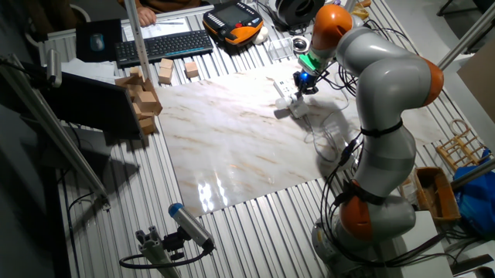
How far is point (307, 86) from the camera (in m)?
1.428
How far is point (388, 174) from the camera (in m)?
0.914
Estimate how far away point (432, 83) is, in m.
0.843
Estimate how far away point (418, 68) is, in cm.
83.7
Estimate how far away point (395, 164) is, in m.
0.903
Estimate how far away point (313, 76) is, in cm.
135.8
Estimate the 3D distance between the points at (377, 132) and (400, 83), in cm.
13.4
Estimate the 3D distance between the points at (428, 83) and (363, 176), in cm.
28.4
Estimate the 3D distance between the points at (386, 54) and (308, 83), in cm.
48.3
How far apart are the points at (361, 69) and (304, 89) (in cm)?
45.9
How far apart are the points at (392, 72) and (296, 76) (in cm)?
64.6
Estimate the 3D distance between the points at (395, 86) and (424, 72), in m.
0.082
